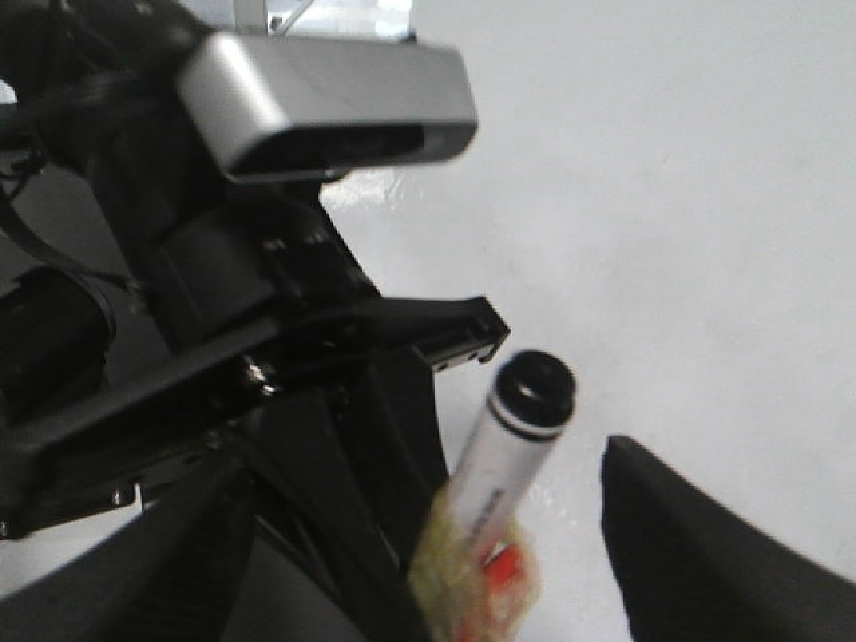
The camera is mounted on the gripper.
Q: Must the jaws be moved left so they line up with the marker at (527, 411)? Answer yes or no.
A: No
